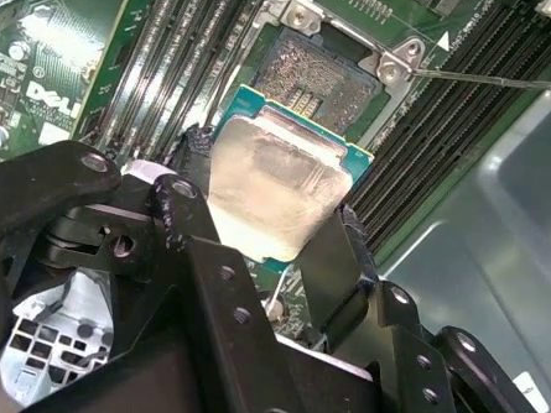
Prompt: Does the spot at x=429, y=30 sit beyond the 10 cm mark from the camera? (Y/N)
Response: Y.

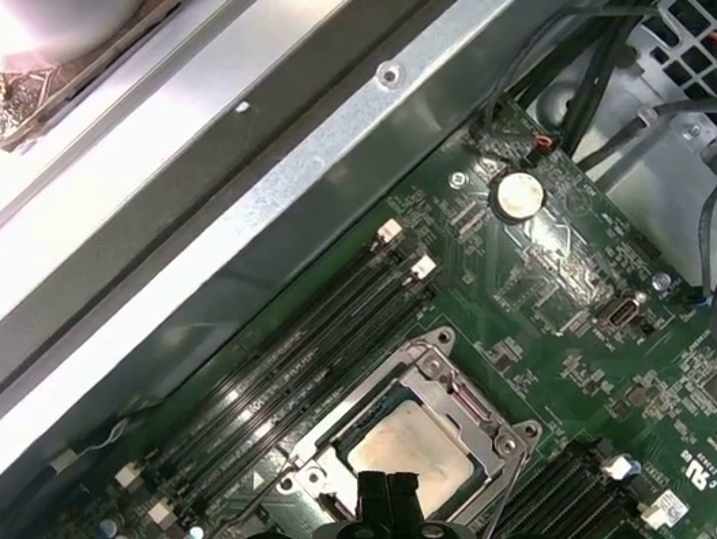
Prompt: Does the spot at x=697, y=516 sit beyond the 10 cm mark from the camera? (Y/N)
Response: Y.

